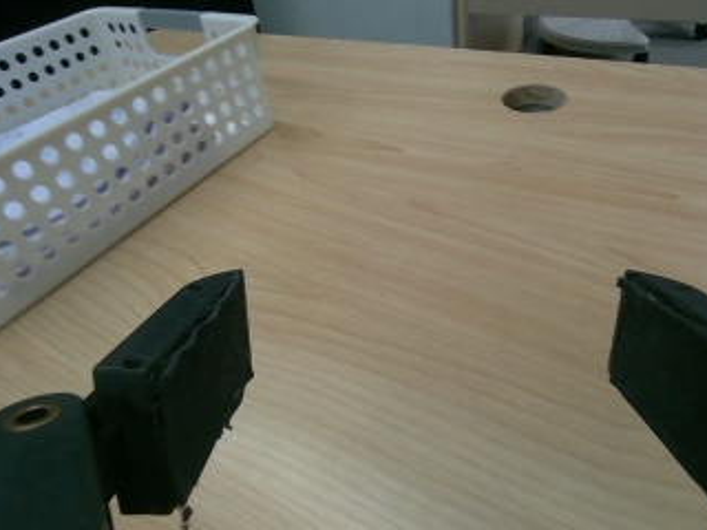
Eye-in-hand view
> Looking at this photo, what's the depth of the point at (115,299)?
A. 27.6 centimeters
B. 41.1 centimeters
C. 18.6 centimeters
A
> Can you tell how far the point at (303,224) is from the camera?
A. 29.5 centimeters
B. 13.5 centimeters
A
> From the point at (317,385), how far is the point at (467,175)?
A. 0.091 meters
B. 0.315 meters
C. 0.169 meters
C
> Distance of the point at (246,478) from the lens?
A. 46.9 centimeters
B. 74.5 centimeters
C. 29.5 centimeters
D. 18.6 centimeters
D
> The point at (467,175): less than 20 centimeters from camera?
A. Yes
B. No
B
